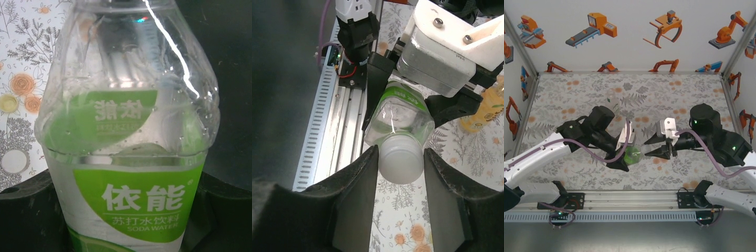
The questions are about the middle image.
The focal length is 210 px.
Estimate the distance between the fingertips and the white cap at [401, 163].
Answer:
It's 12mm.
